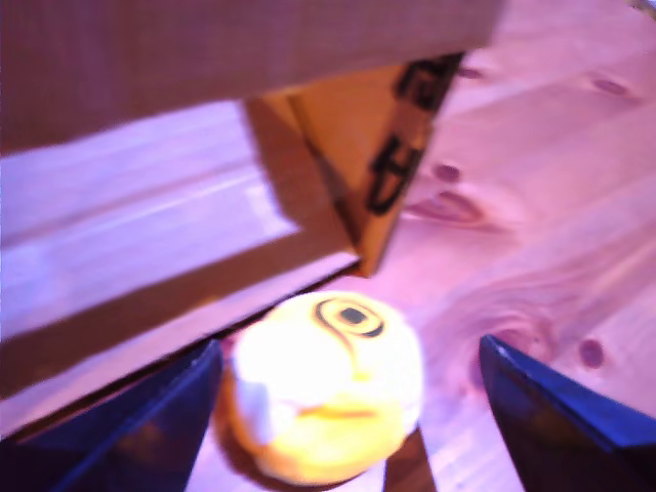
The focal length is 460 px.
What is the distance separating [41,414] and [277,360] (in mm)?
72

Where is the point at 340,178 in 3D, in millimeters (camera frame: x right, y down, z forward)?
(4, -27, 178)

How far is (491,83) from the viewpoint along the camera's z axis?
0.992ft

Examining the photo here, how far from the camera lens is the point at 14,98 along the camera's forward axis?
65mm

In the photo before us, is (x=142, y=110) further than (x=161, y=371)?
No

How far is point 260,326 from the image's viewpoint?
0.131m

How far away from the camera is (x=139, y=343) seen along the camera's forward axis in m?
0.146

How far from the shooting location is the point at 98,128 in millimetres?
75

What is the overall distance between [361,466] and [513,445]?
0.136ft

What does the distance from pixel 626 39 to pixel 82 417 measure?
45.9cm

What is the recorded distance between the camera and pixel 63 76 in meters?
0.066

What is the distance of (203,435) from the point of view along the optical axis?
4.53 inches

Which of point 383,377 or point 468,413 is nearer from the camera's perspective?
point 383,377

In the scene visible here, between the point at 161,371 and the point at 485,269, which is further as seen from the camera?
the point at 485,269

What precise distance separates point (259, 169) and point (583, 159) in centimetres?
19.8

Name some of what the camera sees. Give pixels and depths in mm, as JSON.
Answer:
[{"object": "footbag", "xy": [326, 384], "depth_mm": 119}, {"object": "pale sloped ramp", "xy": [133, 220], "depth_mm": 153}]

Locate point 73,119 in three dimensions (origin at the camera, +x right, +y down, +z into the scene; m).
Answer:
(-0.040, -0.020, 0.072)

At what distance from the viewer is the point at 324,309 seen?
0.133 meters
